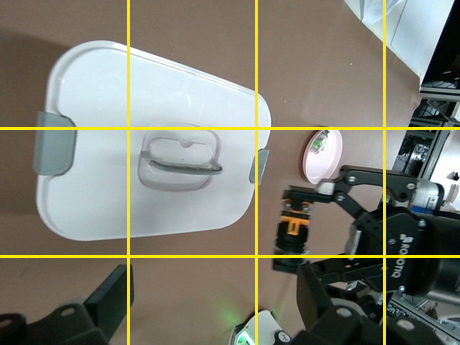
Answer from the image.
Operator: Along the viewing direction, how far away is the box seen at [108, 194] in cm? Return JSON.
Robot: {"answer_cm": 34.0}
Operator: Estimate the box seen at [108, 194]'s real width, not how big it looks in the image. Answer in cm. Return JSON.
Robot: {"answer_cm": 33.0}
